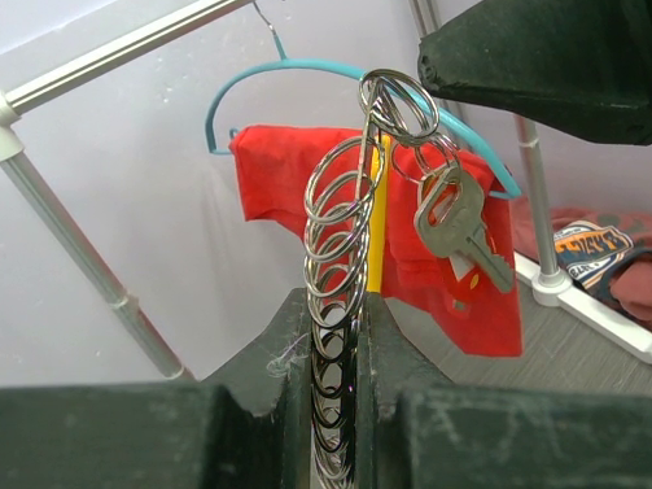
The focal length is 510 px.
Depth estimate for the point at (498,20), please. In mm, please. A rough figure will do. Answer in a sentence.
Answer:
The image puts the point at (498,20) at a depth of 134 millimetres.
Give me the depth of the point at (560,317). In mm, please. A rough figure will do. Answer in a sentence.
Answer:
The distance from the camera to the point at (560,317) is 696 millimetres.
What's the depth to the point at (182,140)? In mm, please. A rough figure will do. Answer in a sentence.
Answer:
The range from the camera to the point at (182,140) is 668 millimetres.
Estimate the distance from the camera to the point at (30,428). In mm, please. A rough figure will do. Answer in a sentence.
Answer:
The estimated depth of the point at (30,428) from the camera is 34 millimetres.
Which is more close to camera, the point at (196,18) or the point at (83,11)? Answer in a sentence.
Answer:
Out of the point at (196,18) and the point at (83,11), closest to the camera is the point at (196,18).
How far away does the point at (90,236) sit from the point where this was shot? In mm, please. A rough figure will do. Answer in a sentence.
Answer:
The image puts the point at (90,236) at a depth of 629 millimetres.
What's the as-the-crow-flies distance from the point at (196,18) to the point at (90,236)? In mm, please. A rough figure will do. Answer in a sentence.
Answer:
The Euclidean distance from the point at (196,18) to the point at (90,236) measures 336 millimetres.
